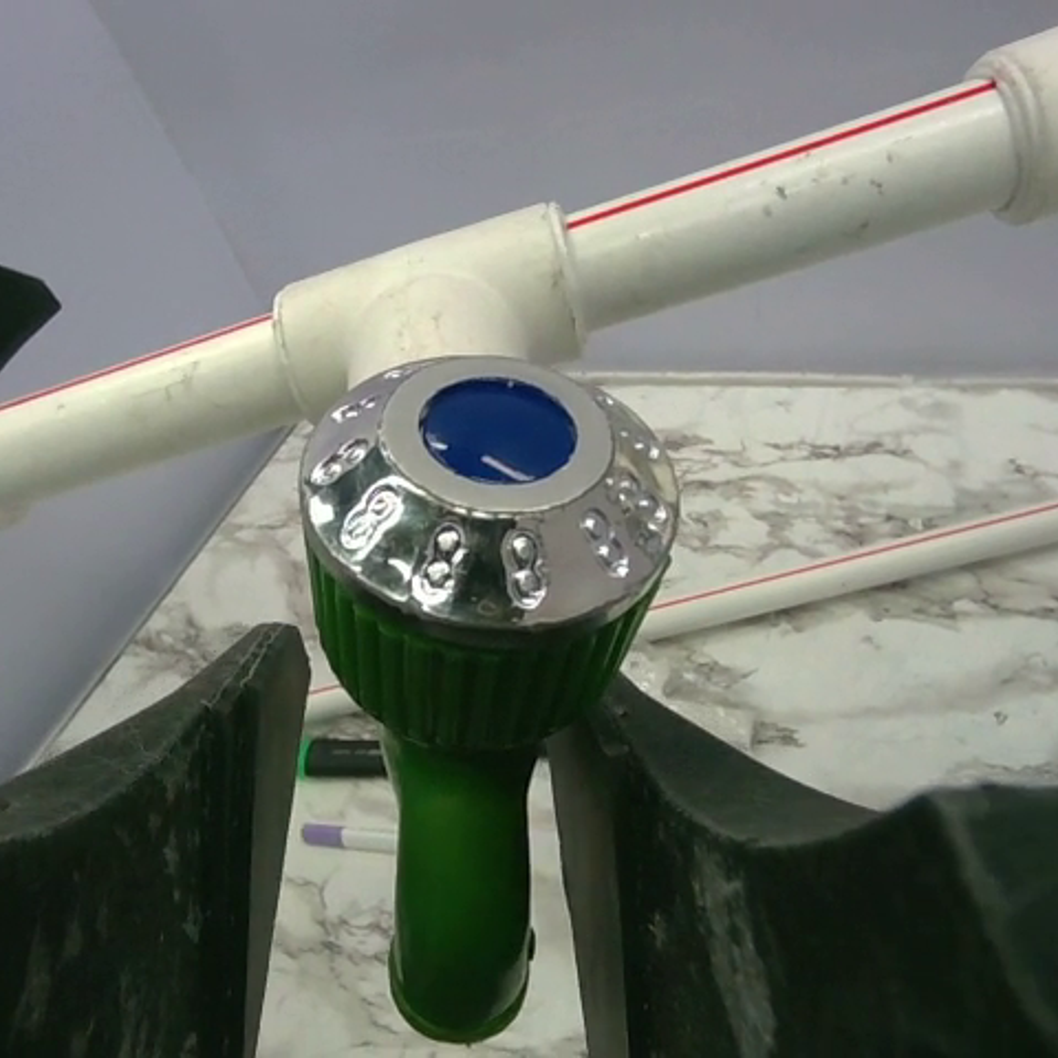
How long is the white pipe near (926, 164), measured along its longest visible side (cm)? 8
How wide do my fingers need to spread to hold the white pipe near (926, 164) (cm)? 2
Guess how far the white pipe near (926, 164) is from the lens. (Unit: cm) 16
